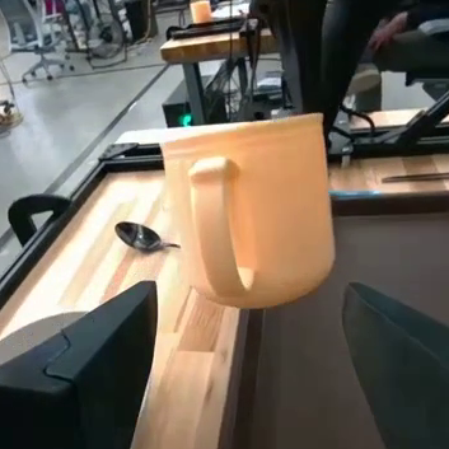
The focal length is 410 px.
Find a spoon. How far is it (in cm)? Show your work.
Position in the image: (143, 238)
Opposite edges: (116, 225), (163, 248)
Apparent size = √((163 − 116)² + (248 − 225)²) = 52 px
Real size ≈ 7.1 cm
Distance from the camera = focal length × real size ÷ apparent size = 410 × 7.1 ÷ 52 = 56.0 cm
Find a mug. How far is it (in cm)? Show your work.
Position in the image: (255, 209)
Opposite edges: (237, 123), (258, 307)
Apparent size = √((258 − 237)² + (307 − 123)²) = 185 px
Real size ≈ 8.7 cm
Distance from the camera = focal length × real size ÷ apparent size = 410 × 8.7 ÷ 185 = 19.3 cm
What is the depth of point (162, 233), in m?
0.571
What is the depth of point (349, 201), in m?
0.525
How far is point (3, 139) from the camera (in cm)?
372.8
